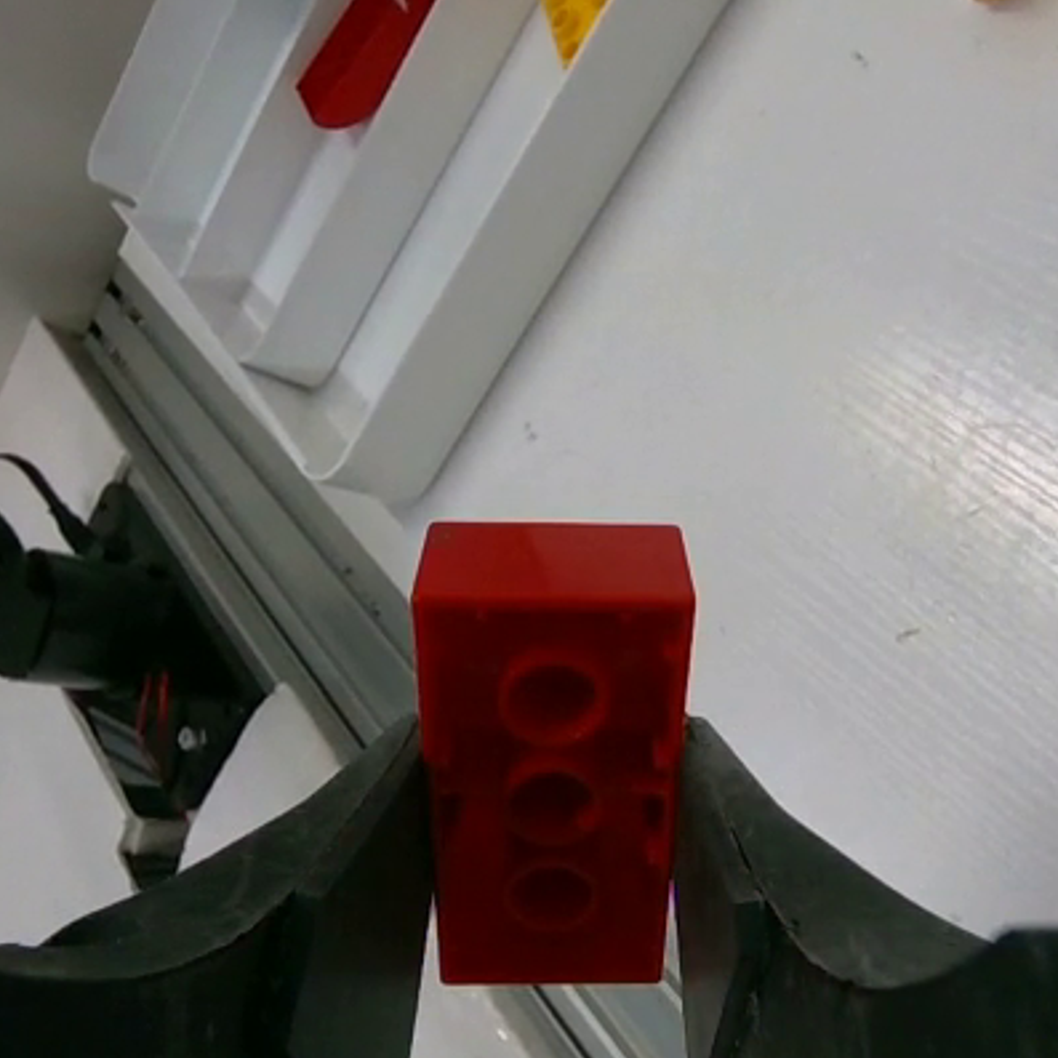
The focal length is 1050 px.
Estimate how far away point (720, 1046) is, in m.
0.09
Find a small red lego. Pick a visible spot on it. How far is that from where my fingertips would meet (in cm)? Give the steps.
Where the fingertips would meet: at (555, 740), depth ~ 14.9 cm
Small red lego: at (552, 627), depth ~ 11.5 cm
Forward = object depth - fingertip depth = 11.5 - 14.9 = -3.4 cm
Right of the fingertips ~ 0.1 cm
Down from the fingertips ~ -1.7 cm
Total distance = sqrt(forward**2 + right**2 + down**2) = sqrt((-3.4)**2 + 0.1**2 + (-1.7)**2) = 3.8 cm
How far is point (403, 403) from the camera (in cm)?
37.7
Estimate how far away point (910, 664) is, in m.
0.28
